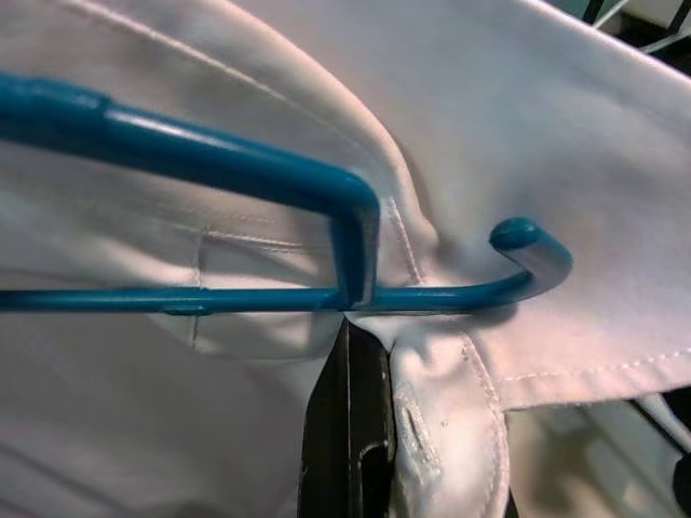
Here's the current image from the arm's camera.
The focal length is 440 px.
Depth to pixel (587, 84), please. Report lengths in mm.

The depth is 75 mm.

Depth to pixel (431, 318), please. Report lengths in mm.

The depth is 92 mm.

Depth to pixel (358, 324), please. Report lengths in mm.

The depth is 91 mm.

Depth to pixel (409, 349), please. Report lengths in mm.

The depth is 85 mm.

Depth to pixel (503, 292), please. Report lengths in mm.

The depth is 86 mm.

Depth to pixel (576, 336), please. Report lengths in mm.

The depth is 91 mm.

